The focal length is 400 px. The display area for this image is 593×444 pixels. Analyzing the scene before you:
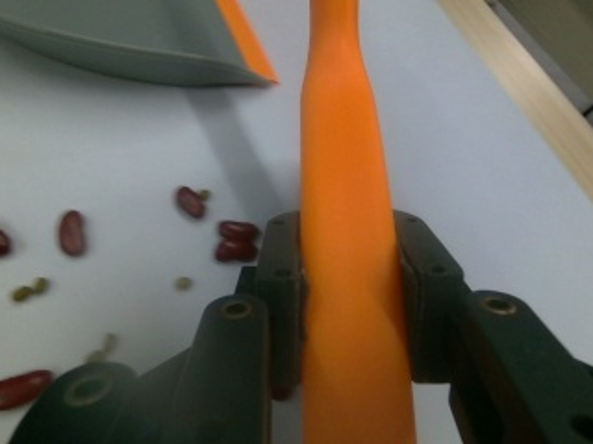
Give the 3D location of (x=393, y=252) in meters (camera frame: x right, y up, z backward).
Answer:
(0.021, -0.007, -0.086)

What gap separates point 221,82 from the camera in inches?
7.44

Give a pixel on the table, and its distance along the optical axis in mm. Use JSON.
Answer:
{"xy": [490, 167], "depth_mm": 220}

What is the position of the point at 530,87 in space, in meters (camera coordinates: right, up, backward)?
(0.182, 0.104, -0.305)

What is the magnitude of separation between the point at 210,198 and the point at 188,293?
1.58 inches

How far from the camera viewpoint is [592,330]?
0.604ft

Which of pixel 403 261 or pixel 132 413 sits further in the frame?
pixel 403 261

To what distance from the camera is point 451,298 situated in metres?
0.074

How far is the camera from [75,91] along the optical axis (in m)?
0.170

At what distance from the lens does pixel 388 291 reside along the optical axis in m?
0.081

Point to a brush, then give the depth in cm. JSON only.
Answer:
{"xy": [349, 230], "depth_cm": 8.5}

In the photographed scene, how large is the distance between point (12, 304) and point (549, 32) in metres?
1.429

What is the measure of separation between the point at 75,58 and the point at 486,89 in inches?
9.13

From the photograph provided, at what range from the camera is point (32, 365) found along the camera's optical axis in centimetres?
12.0

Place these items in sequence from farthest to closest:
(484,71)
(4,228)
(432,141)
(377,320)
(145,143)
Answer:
(484,71) > (432,141) > (145,143) > (4,228) > (377,320)

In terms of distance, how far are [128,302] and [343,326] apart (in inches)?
3.44

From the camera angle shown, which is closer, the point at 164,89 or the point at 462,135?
the point at 164,89

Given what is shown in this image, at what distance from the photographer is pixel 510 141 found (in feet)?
0.773

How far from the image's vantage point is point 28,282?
13.1 cm
